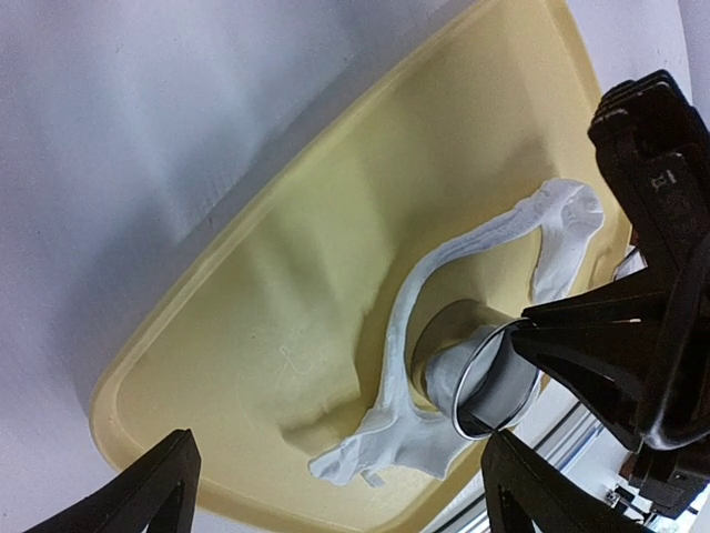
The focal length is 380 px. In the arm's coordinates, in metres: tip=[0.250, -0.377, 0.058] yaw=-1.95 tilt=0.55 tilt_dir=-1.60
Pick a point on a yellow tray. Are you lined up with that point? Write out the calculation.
Yellow tray: at (257, 355)
Where the gripper would land: (275, 362)
Offset right in the image ≈ -0.007 m
Offset up in the image ≈ 0.005 m
Image right, in the arm's axes = (cos(yaw), sin(yaw)) = (cos(-1.95), sin(-1.95)) = (-0.370, -0.929)
Image up, in the arm's axes = (-sin(yaw), cos(yaw)) = (0.929, -0.370)
Move = offset right × image right + offset up × image up = -0.007 × (-0.370, -0.929) + 0.005 × (0.929, -0.370) = (0.007, 0.005) m
Target = tip + move = (0.250, -0.377) + (0.007, 0.005) = (0.257, -0.372) m
Length of the move = √(0.007² + 0.005²) = 0.009 m
Lined up (within 0.02 m)? 0.009 < 0.02, so yes
